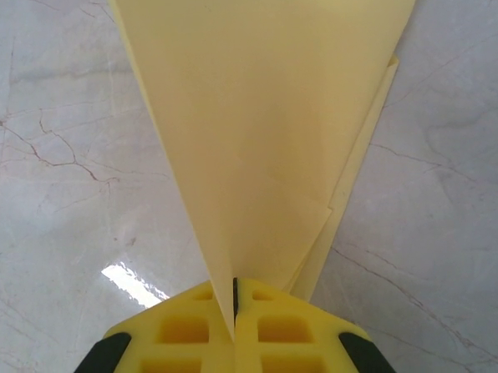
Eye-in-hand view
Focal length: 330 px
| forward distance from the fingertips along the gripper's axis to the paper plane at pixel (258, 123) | 3.3 cm |
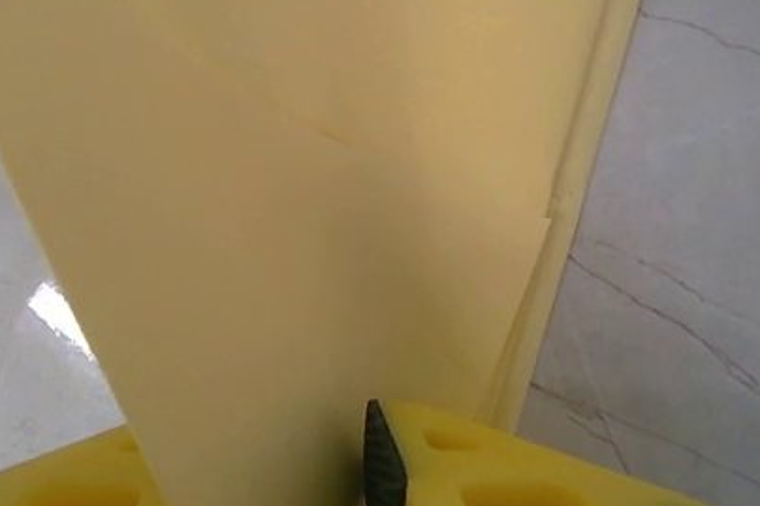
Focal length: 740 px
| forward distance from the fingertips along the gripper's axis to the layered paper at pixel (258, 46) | 3.1 cm |
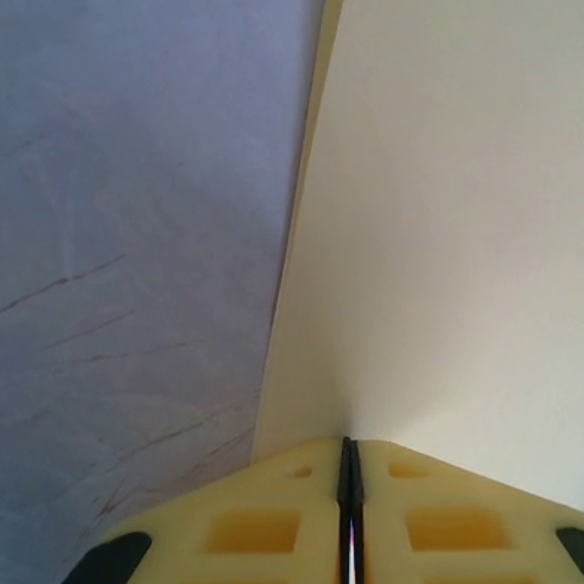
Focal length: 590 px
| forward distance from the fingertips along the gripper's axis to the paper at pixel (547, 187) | 2.2 cm |
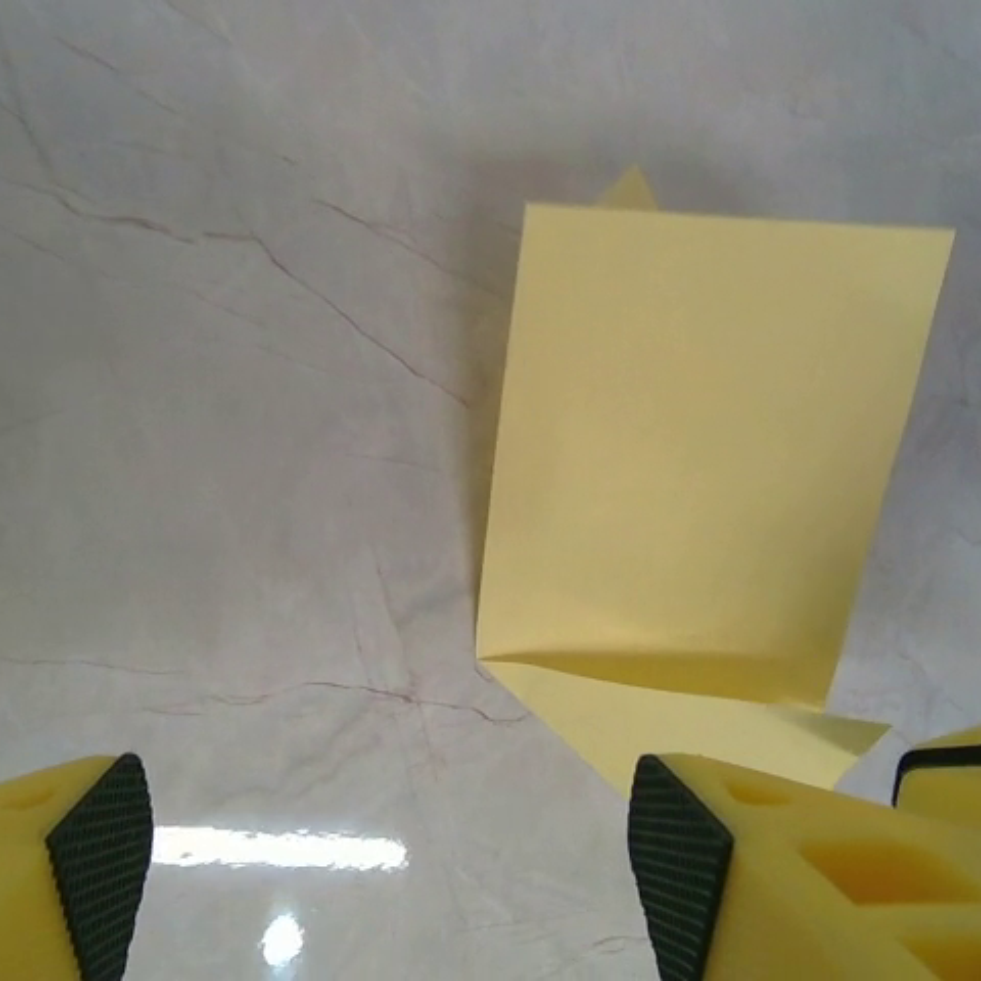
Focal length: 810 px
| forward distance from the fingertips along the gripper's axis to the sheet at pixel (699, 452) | 9.7 cm |
